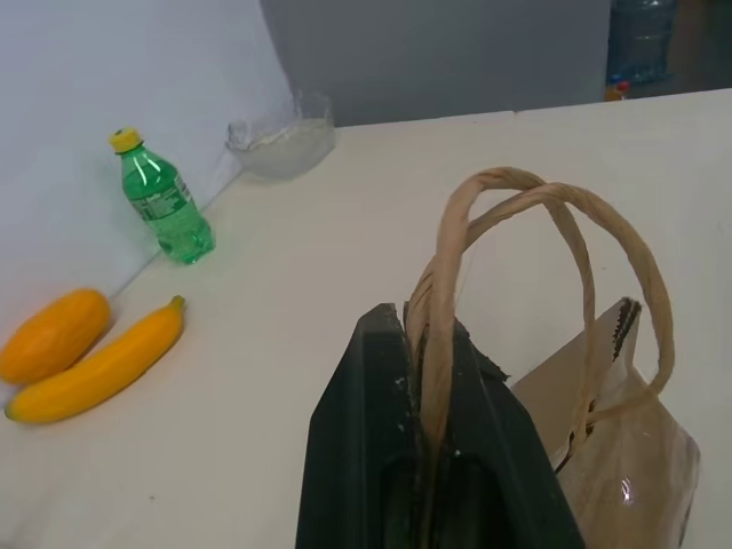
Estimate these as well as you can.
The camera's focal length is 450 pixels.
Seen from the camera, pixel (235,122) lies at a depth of 26.8 inches.
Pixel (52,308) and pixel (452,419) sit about 19.9 inches from each other.
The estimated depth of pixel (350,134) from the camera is 27.2 inches.
